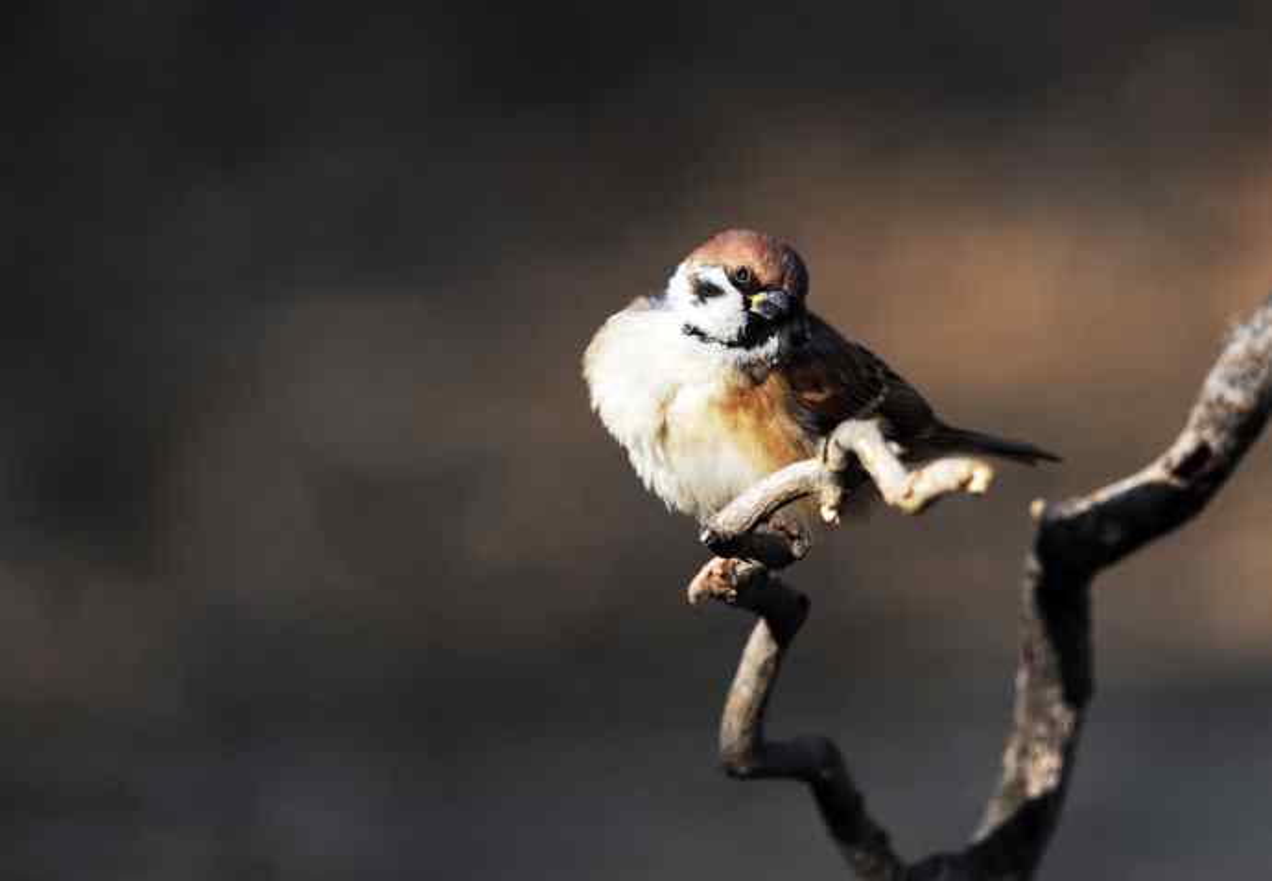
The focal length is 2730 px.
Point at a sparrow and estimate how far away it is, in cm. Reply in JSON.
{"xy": [749, 380], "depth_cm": 63.7}
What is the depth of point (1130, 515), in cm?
44.2
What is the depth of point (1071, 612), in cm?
45.5
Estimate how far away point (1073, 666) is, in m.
0.46
